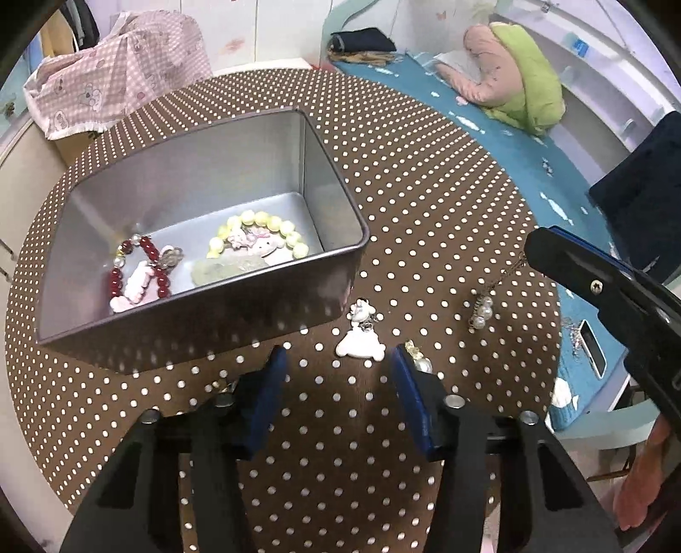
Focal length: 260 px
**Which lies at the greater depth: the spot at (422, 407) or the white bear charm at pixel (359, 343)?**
the white bear charm at pixel (359, 343)

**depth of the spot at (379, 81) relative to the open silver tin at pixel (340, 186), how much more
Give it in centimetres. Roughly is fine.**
81 centimeters

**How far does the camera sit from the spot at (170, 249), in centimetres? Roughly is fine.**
13 centimeters

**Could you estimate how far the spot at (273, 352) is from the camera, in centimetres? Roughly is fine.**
11 centimeters

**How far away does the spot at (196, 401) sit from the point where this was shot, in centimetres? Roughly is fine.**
11 centimeters

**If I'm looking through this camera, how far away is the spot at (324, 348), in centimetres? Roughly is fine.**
13 centimeters

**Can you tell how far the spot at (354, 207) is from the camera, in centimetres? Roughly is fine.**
9 centimeters

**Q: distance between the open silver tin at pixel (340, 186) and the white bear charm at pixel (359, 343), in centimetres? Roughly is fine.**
8 centimeters

